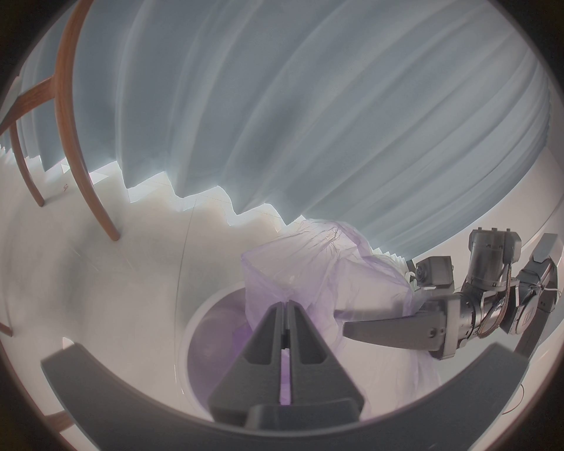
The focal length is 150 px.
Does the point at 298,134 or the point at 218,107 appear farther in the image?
the point at 298,134

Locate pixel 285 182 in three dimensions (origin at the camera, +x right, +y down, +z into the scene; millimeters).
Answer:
(14, -159, 542)

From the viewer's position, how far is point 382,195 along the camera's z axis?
54.0 centimetres

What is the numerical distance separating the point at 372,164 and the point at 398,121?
0.630 ft

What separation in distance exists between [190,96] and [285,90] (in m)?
0.216

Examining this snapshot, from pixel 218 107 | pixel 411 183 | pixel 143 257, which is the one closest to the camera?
pixel 218 107

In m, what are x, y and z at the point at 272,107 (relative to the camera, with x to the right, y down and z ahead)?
(-0.024, -0.291, 0.315)

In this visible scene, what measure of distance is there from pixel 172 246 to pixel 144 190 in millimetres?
224

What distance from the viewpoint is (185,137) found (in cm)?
28.5

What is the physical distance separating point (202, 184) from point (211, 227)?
0.143 m

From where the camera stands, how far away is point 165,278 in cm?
32.1

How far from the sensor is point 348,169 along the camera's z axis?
0.442 meters

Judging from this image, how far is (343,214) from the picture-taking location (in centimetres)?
66.6

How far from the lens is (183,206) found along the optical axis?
17.75 inches

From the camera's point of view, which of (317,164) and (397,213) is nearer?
(317,164)

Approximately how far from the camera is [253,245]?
1.773 feet

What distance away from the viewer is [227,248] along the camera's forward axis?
47.2cm

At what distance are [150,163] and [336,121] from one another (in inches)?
21.90

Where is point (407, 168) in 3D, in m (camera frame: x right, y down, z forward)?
(0.451, -0.206, 0.435)

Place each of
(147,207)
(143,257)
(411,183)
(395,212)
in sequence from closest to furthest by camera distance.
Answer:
1. (143,257)
2. (147,207)
3. (411,183)
4. (395,212)

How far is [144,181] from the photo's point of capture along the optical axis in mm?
395

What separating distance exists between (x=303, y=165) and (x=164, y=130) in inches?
17.06

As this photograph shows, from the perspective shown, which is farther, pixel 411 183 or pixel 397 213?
pixel 397 213
